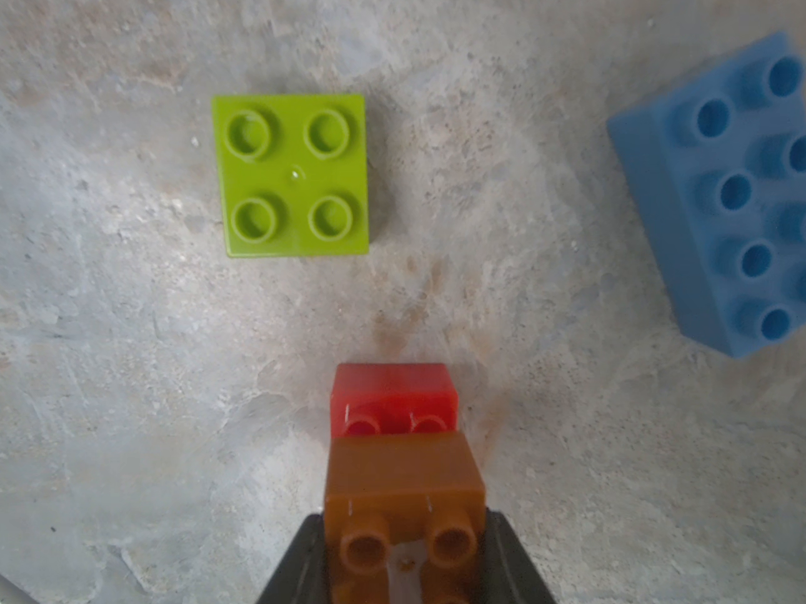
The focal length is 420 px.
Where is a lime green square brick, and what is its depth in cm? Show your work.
Location: (288, 139)
Opposite edges: (220, 177), (366, 172)
Apparent size = √((366 - 220)² + (177 - 172)²) = 146 px
Actual size ≈ 3.1 cm
Depth = focal length · actual size / apparent size = 420 · 3.1 / 146 = 8.9 cm
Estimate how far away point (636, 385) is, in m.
0.129
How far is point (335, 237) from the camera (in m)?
0.093
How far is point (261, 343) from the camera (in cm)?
12.0
